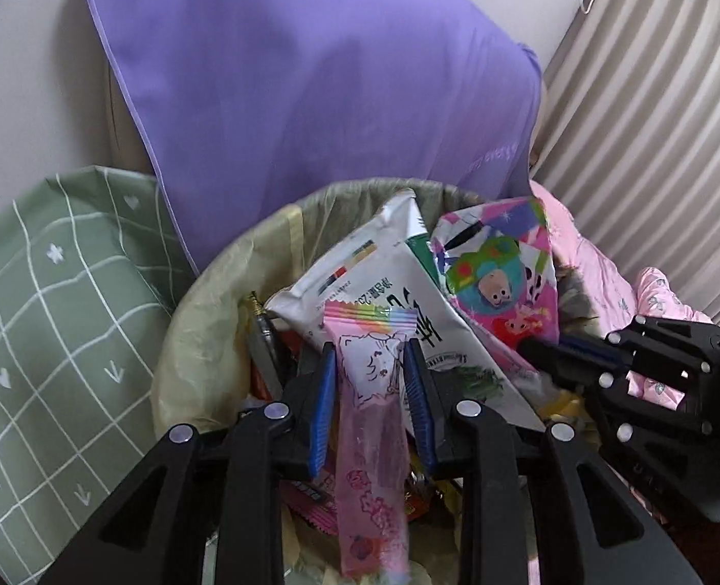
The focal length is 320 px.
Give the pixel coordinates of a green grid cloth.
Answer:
(39, 318)

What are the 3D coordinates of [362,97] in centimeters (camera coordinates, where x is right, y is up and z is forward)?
(0.1, 12.8, 17.9)

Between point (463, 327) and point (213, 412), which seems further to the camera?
point (463, 327)

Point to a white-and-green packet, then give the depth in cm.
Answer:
(372, 287), 13.6 cm

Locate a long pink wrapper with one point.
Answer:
[369, 441]

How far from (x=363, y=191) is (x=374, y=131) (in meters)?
0.077

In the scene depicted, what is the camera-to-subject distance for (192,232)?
17.1 cm

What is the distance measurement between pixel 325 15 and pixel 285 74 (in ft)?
0.158

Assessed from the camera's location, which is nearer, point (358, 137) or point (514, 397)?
point (514, 397)

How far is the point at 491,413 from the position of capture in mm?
77

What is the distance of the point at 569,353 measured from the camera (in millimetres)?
120

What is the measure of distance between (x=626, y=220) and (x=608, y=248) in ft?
0.785

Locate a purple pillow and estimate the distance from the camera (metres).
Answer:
(321, 93), 0.159 metres

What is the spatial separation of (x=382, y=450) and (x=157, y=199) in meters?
0.185

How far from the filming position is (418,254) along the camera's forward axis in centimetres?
13.0

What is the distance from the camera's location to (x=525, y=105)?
0.554 metres

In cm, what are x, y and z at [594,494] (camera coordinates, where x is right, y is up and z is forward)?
(5.5, -4.9, 4.7)

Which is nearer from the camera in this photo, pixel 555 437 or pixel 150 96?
pixel 555 437

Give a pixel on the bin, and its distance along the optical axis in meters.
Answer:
(208, 303), 0.117 meters

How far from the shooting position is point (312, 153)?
0.602 feet

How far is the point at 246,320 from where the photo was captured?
0.138 metres

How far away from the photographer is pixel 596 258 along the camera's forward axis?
1.170 metres
